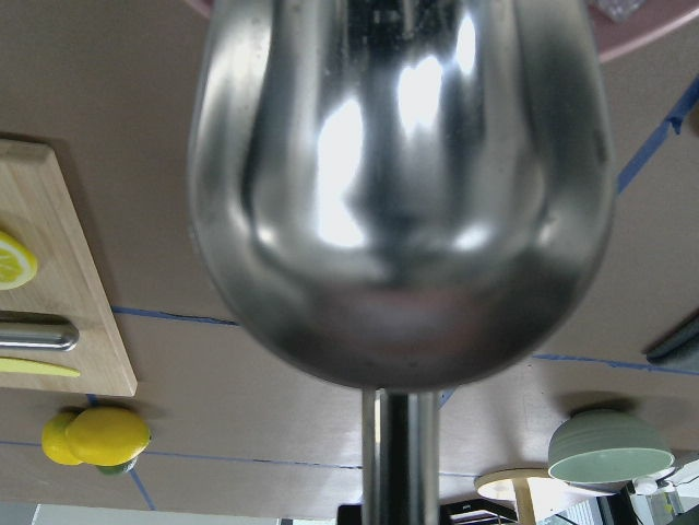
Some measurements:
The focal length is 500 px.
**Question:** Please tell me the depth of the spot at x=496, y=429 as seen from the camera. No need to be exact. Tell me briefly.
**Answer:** Roughly 25 inches from the viewpoint.

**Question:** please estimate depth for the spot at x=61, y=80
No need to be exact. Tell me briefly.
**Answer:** Estimated at 10 inches.

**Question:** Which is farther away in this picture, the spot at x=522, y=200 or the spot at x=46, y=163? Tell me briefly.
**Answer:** It's the spot at x=46, y=163.

